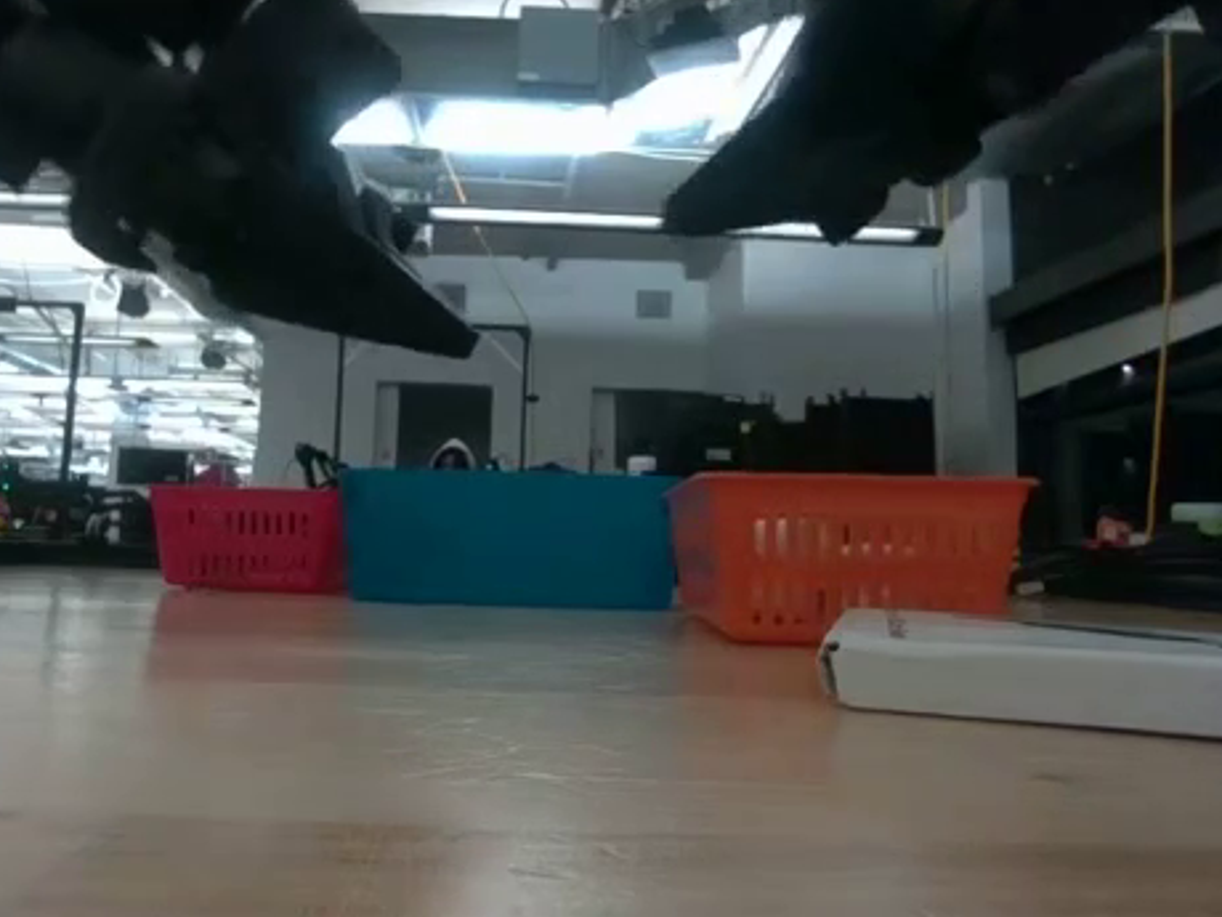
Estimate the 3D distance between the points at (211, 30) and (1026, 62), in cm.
28.1
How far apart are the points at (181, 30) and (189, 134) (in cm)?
10.8
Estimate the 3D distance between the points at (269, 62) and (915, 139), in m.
0.21
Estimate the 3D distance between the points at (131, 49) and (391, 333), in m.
0.15
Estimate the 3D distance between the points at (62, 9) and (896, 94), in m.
0.30
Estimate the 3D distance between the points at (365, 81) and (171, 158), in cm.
11.4
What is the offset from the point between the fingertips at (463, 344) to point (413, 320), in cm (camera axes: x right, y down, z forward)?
-1.7, -0.8, -0.6
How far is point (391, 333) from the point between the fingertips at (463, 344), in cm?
2.6
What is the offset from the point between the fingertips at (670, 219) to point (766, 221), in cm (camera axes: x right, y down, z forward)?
3.4, -0.1, 0.5
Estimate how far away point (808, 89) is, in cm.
27.3
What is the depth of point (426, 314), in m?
0.30
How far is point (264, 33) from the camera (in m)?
0.30
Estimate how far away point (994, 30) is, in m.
0.26
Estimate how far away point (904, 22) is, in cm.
25.4
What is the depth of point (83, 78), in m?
0.31
